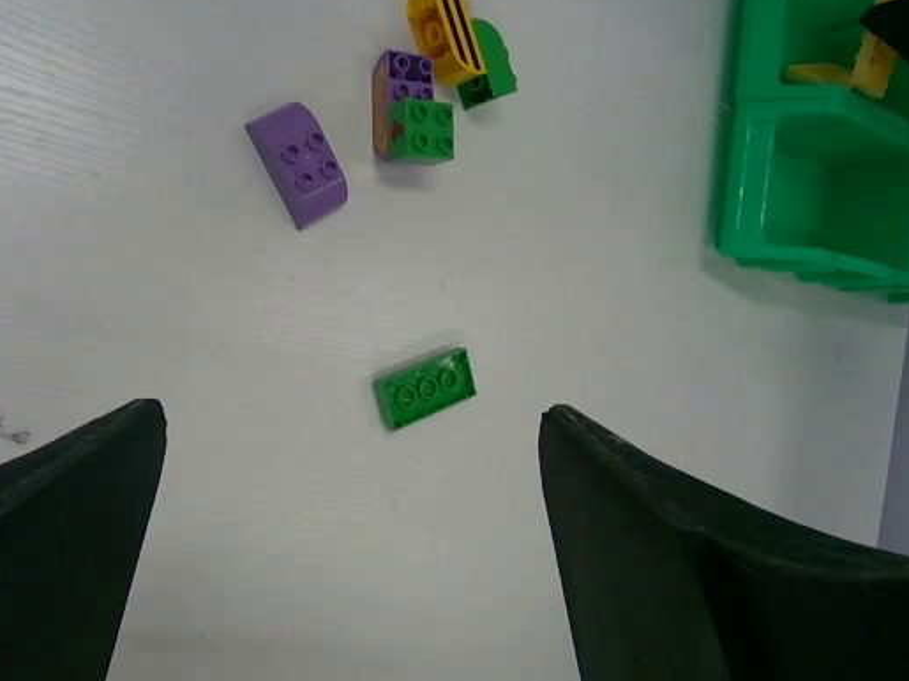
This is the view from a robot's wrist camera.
In image coordinates where x increases rightward, what sign, negative or positive, does the horizontal displacement from the purple brick at column 295, row 150 to the yellow lego at column 440, row 18 have?
Answer:
Positive.
A guess about which side of the yellow lego at column 440, row 18 the purple brick at column 295, row 150 is on turned out correct. Which side was guessed, right or left?
Answer:
Left.
